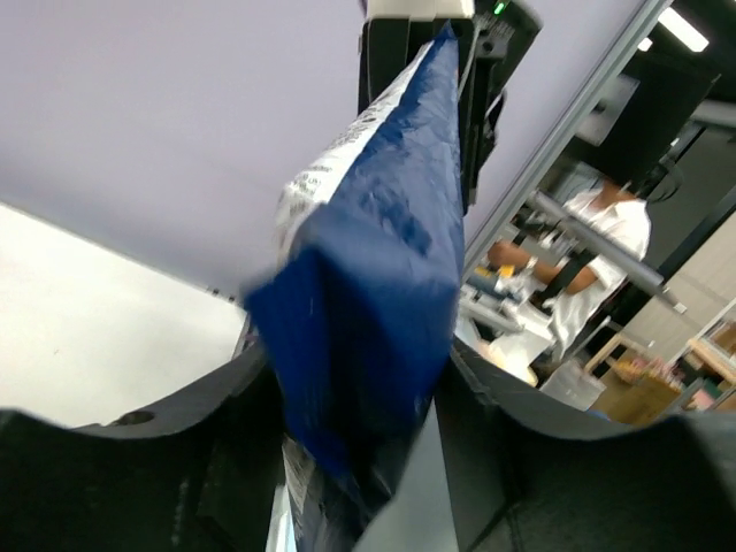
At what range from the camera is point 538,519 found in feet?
0.207

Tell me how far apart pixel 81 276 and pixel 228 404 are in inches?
25.66

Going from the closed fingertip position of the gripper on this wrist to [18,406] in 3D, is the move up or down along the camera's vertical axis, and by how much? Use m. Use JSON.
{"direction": "down", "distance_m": 0.103}

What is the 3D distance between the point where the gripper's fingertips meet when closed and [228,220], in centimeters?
67.2

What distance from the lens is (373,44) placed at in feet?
0.743

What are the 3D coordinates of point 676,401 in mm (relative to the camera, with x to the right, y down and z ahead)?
(2115, 838, 3053)

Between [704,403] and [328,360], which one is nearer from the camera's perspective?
[328,360]

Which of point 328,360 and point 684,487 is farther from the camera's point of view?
point 328,360

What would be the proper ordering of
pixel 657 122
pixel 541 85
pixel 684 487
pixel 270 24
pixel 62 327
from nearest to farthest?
pixel 684 487, pixel 62 327, pixel 270 24, pixel 541 85, pixel 657 122

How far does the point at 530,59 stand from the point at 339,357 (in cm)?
74.2

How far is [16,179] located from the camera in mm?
706

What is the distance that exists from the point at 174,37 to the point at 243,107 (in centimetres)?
12.9

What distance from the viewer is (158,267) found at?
0.787 metres

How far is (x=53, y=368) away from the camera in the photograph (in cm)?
48.1

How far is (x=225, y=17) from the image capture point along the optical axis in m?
0.627

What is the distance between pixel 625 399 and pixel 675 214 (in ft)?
6.243

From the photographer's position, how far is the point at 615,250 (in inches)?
32.46

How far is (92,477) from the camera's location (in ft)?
0.153

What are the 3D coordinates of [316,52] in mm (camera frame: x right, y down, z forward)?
(-78, -336, 656)

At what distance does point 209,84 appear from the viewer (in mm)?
665

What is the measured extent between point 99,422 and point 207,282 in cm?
38.7

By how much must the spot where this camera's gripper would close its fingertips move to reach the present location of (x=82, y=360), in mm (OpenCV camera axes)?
(-328, 73, 359)

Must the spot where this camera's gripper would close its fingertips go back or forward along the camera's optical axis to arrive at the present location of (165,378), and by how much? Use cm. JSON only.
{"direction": "forward", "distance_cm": 39.9}

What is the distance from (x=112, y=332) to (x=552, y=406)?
23.80 inches

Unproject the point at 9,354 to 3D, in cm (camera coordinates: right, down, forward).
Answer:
(-37.9, 7.9, 46.7)

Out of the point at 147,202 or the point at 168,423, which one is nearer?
the point at 168,423

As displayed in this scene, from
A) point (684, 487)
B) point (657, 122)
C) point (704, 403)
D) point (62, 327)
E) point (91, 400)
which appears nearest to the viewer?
point (684, 487)
